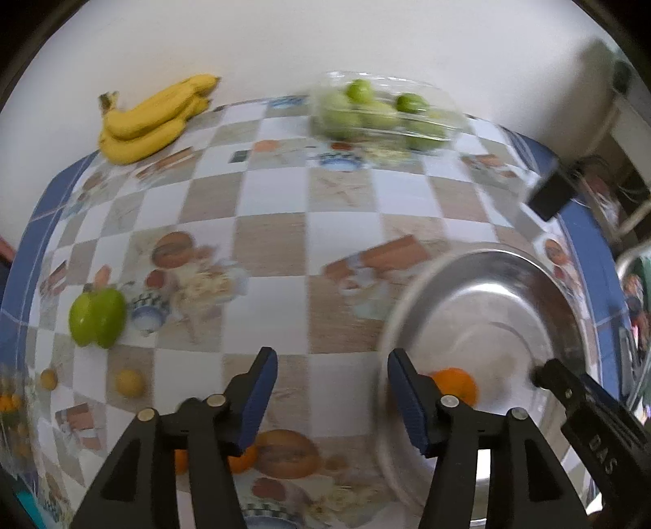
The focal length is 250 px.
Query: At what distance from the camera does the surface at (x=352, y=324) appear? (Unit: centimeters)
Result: Roughly 18.6 cm.
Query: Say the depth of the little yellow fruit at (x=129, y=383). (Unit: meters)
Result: Close to 0.140 m.
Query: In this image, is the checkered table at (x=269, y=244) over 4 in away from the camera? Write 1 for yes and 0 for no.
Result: 1
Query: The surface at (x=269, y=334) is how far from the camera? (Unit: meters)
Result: 0.181 m or so.
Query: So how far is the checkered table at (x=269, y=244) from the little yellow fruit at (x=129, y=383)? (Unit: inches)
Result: approx 6.7 in
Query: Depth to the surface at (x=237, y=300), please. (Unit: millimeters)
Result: Looks like 189 mm.
